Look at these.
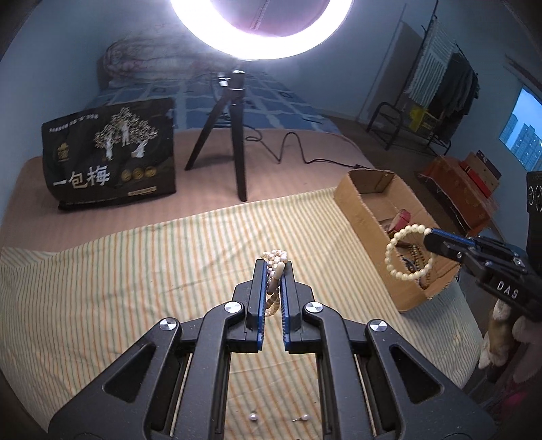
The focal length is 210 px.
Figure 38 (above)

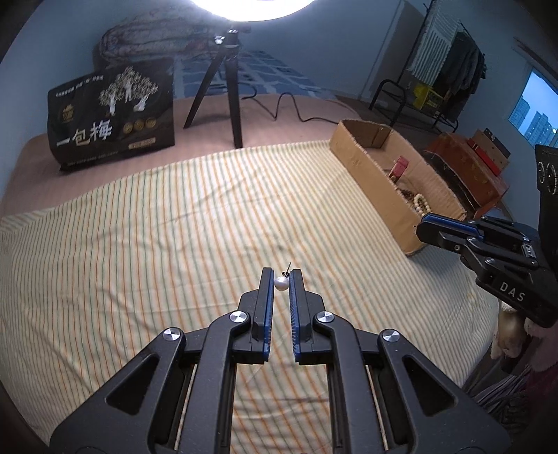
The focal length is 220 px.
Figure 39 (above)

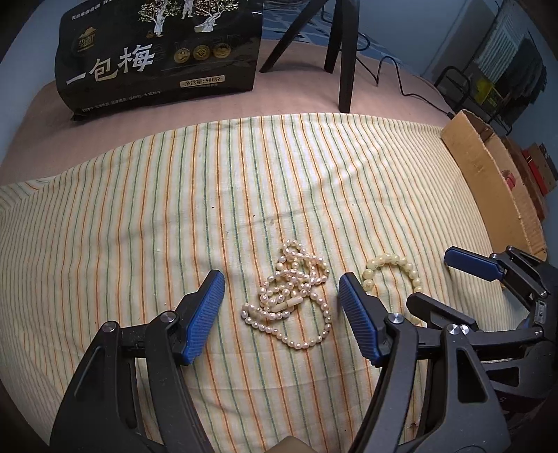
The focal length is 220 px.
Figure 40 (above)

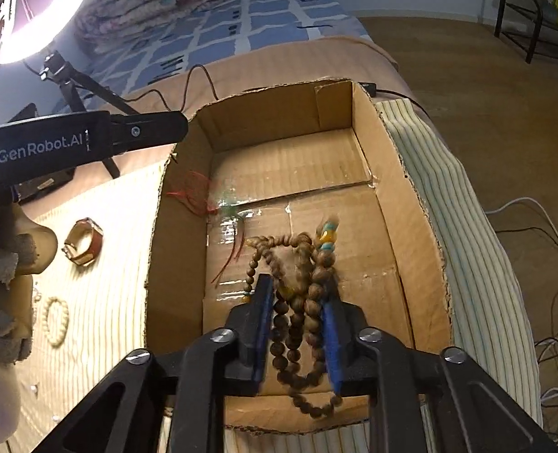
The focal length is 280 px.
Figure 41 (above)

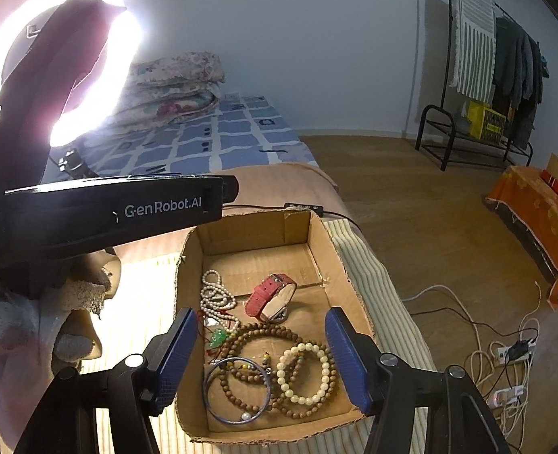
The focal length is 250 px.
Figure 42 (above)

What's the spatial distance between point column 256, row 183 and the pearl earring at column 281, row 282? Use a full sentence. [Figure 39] The real-world distance between point column 256, row 183 and the pearl earring at column 281, row 282 is approximately 20.1 cm.
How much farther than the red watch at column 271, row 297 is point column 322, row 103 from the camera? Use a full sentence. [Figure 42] Seen from the camera, point column 322, row 103 lies further off than the red watch at column 271, row 297 by about 129.5 cm.
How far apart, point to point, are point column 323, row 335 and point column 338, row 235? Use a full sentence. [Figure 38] The distance from point column 323, row 335 to point column 338, row 235 is 28.0 cm.
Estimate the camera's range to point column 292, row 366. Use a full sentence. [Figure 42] The range from the camera to point column 292, row 366 is 21.9 cm.
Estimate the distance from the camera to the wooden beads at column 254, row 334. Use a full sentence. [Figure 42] The image puts the wooden beads at column 254, row 334 at a depth of 25.7 cm.
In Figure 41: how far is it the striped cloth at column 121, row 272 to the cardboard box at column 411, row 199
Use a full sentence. distance from the striped cloth at column 121, row 272 to the cardboard box at column 411, row 199 is roughly 26.9 cm
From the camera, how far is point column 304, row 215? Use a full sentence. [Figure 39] Relative to the camera, point column 304, row 215 sits at a depth of 27.6 cm.
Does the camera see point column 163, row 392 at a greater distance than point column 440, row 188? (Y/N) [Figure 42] N
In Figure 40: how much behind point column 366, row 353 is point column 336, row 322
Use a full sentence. With point column 366, row 353 set to zero depth, point column 336, row 322 sits at 5.0 cm.
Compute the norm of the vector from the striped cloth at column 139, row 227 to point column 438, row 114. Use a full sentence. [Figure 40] The distance separating the striped cloth at column 139, row 227 and point column 438, row 114 is roughly 50.0 cm.
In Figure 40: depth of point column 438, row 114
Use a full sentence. Measured from the camera, point column 438, row 114 is 30.5 cm away.
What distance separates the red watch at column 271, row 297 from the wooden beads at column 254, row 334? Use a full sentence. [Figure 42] The red watch at column 271, row 297 and the wooden beads at column 254, row 334 are 5.6 cm apart.
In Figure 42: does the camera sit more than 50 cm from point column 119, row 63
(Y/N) N
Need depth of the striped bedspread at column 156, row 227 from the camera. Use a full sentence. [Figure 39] The z-distance from the camera to the striped bedspread at column 156, row 227 is 21.8 cm.
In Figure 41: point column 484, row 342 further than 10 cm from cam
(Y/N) Y
